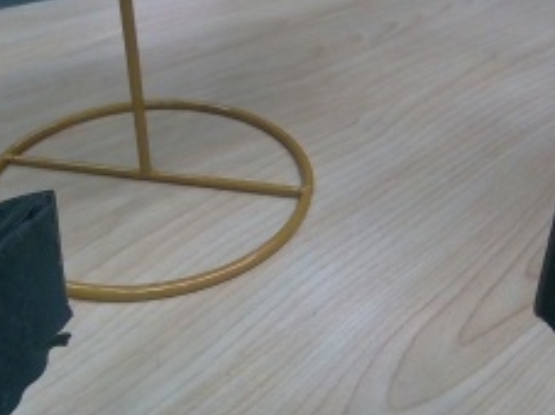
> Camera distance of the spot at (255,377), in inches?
7 inches
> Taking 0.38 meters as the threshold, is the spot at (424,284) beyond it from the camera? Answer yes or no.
no
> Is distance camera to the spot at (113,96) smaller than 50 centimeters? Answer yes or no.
yes
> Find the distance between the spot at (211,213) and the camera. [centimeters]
24 centimeters
